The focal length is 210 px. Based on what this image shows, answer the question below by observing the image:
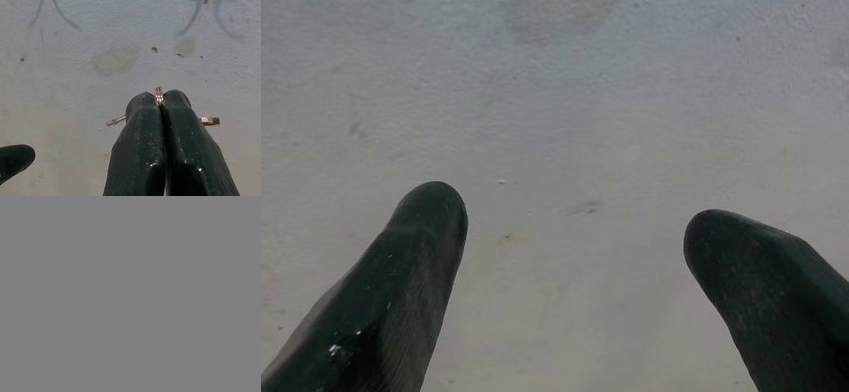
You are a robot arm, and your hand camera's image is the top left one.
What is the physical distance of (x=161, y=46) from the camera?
0.265m

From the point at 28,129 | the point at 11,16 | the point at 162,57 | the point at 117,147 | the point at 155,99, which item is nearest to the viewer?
the point at 117,147

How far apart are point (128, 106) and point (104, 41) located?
21.9cm

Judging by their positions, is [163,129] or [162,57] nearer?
[163,129]

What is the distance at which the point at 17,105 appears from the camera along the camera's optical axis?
424 millimetres

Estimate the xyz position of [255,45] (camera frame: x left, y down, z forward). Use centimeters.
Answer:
(-14.3, -6.0, 22.3)

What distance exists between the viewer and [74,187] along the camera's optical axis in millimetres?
464

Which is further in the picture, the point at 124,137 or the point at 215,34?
the point at 215,34

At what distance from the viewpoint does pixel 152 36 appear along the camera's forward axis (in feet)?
0.867

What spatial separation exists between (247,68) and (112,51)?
0.180m

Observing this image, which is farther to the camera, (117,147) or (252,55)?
(252,55)

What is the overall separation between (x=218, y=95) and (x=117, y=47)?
0.152 meters

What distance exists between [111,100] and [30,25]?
6.84 inches

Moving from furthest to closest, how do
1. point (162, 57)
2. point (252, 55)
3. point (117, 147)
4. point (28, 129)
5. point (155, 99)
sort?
point (28, 129)
point (162, 57)
point (252, 55)
point (155, 99)
point (117, 147)

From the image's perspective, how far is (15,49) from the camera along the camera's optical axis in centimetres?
35.9

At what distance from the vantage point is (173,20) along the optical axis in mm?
246

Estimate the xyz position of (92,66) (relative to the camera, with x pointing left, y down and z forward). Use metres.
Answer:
(0.058, -0.049, 0.317)

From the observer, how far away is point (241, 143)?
278mm

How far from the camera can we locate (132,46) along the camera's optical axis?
280 millimetres

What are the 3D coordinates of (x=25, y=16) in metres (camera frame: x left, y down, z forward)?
(0.163, -0.127, 0.323)

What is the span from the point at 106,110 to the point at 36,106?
0.154 m

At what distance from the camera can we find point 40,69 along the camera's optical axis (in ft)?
1.173

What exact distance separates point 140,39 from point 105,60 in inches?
2.51
